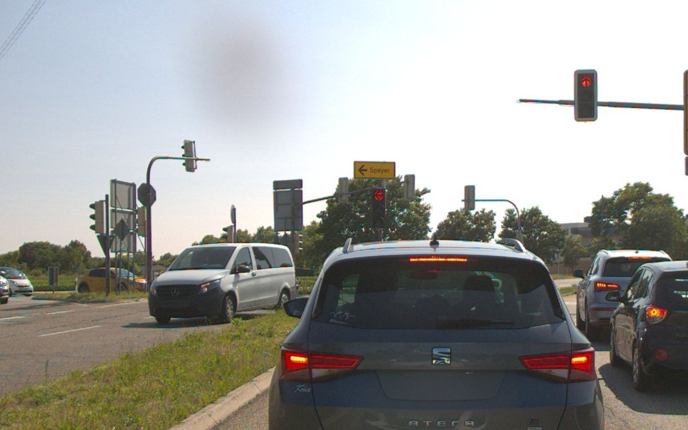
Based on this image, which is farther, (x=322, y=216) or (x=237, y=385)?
(x=322, y=216)

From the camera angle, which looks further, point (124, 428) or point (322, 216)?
point (322, 216)

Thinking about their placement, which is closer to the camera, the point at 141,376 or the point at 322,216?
the point at 141,376

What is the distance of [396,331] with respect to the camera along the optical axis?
14.3 ft

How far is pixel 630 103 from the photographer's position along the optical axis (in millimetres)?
25106

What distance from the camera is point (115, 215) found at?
115ft

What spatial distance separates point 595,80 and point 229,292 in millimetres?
11654

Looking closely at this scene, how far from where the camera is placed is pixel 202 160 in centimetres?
4198

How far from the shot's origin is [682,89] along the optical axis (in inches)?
969

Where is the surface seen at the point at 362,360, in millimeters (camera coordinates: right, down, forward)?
(89, 679, 4421)

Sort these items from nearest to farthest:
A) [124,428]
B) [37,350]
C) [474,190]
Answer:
[124,428] < [37,350] < [474,190]

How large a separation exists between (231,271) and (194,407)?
13.7m

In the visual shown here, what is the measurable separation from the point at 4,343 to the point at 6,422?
9.75 meters

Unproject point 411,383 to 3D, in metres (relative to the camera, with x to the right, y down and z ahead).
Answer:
(0.33, 0.78, 4.39)

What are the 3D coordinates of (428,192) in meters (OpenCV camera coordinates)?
(6.73, -1.71, 72.45)

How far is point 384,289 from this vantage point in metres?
4.48

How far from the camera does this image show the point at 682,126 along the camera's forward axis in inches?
971

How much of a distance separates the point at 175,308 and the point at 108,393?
41.9 ft

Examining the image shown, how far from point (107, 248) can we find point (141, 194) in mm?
4579

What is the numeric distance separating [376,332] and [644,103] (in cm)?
2254

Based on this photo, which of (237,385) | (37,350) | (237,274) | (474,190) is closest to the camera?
(237,385)

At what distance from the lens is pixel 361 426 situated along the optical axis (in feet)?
14.0

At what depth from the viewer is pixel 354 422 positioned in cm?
429
